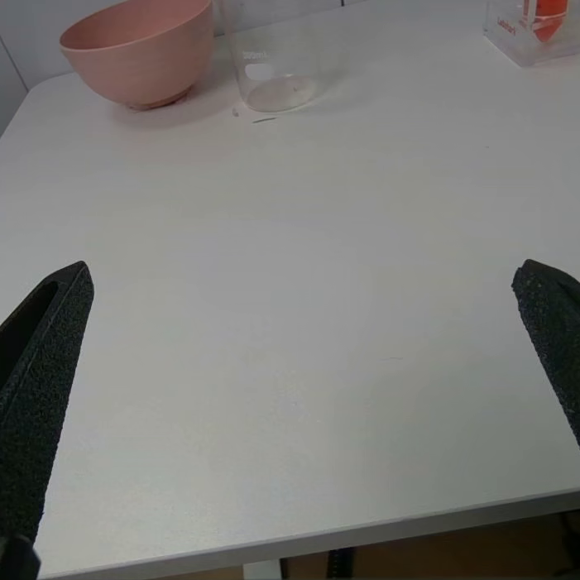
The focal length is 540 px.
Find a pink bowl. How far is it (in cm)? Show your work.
Location: (136, 48)
Edges: (64, 54), (210, 54)
Apparent size = 210 - 64 = 146 px
Physical size ≈ 12.9 cm
Distance from the camera = focal length * physical size / apparent size = 540 * 12.9 / 146 = 47.7 cm
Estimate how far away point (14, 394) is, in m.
0.081
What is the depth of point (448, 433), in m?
0.228
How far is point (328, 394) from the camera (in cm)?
25.4
